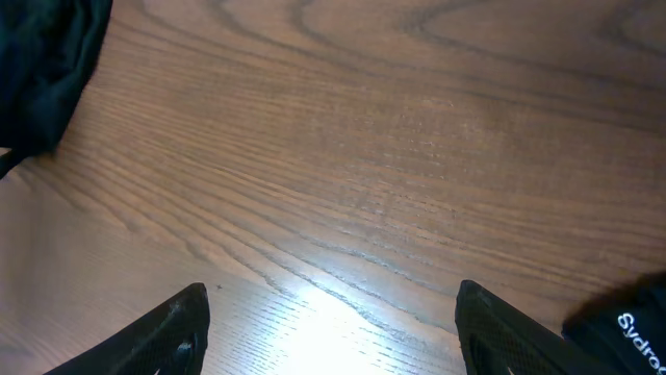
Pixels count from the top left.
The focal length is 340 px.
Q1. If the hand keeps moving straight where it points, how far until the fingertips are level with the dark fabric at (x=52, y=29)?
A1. About 32.1cm

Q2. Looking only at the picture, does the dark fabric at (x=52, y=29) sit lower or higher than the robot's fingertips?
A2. Higher

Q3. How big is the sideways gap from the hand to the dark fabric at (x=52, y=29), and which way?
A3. Left 29.9cm

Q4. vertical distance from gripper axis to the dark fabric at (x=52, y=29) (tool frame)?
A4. Up 7.5cm

